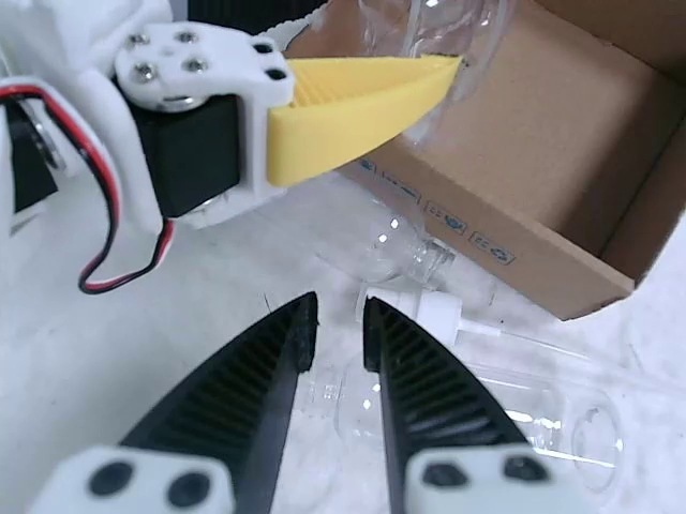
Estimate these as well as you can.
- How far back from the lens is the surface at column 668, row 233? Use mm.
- ~168 mm
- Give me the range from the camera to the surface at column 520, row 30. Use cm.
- ~26.1 cm
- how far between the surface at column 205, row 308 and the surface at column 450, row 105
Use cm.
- ~15.5 cm
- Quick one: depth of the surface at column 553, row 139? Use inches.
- ~9.5 in
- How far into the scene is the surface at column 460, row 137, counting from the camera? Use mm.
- ~241 mm
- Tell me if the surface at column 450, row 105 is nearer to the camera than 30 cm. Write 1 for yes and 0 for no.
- 1
